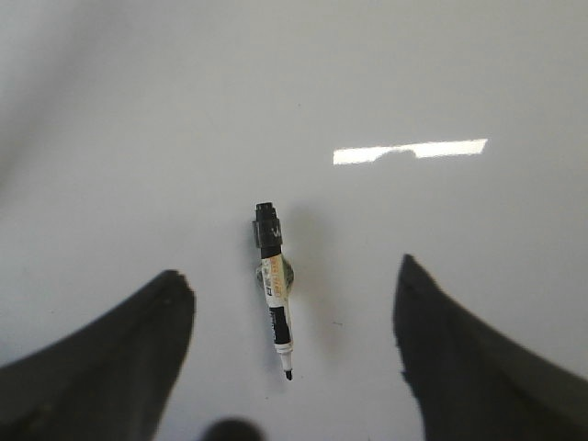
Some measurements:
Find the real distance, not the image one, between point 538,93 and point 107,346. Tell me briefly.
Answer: The segment joining point 538,93 and point 107,346 has a length of 15.2 in.
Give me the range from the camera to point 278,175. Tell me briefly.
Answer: Point 278,175 lies at roughly 14.8 in from the camera.
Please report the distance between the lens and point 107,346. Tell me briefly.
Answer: The range from the camera to point 107,346 is 3.2 in.
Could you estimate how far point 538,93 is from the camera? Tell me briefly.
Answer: From the viewpoint of this photo, point 538,93 is 14.5 in away.
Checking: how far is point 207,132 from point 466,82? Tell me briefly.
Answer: The distance separating point 207,132 and point 466,82 is roughly 8.5 in.
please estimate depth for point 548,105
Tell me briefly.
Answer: Point 548,105 sits 14.5 in from the camera.
